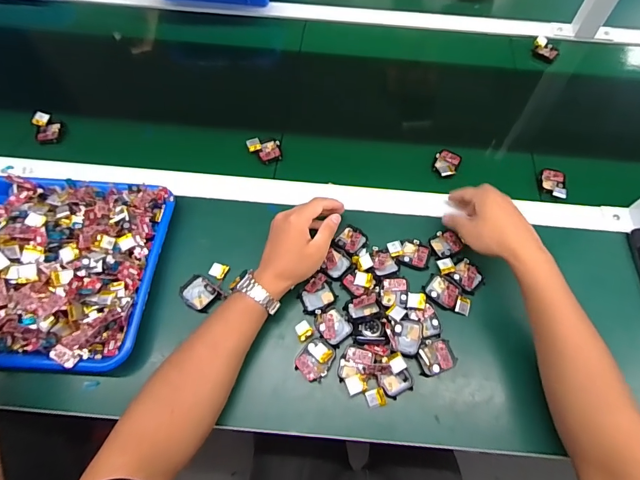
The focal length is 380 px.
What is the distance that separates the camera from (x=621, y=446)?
0.33 metres

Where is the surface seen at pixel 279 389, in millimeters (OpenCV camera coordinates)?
(-46, 176, 453)

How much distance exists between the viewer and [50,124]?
0.62 meters

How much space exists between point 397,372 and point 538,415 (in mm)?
161

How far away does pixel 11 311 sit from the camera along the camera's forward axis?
46.1 cm

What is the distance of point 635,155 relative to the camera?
86.8 cm

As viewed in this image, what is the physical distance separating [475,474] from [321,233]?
901mm

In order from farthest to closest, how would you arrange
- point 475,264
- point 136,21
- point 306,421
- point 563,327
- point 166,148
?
point 136,21
point 166,148
point 475,264
point 306,421
point 563,327

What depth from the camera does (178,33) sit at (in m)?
1.10

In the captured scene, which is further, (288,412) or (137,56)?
(137,56)

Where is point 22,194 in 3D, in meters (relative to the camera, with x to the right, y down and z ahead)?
(-0.385, -0.058, 0.526)

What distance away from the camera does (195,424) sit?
1.314 feet

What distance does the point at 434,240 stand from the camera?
51.7 centimetres

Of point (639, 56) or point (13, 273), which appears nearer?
point (13, 273)

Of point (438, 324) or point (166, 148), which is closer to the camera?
point (438, 324)

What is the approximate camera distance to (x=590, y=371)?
13.99 inches

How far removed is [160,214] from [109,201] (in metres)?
0.06

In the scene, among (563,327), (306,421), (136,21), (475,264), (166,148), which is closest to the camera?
(563,327)

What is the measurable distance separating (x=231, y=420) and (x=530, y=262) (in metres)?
0.37

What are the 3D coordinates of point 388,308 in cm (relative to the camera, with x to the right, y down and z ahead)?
(8.7, 8.6, 47.0)

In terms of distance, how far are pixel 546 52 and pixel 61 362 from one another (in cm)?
88.0

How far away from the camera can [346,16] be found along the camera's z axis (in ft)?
2.50

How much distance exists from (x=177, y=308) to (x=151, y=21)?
3.074 ft
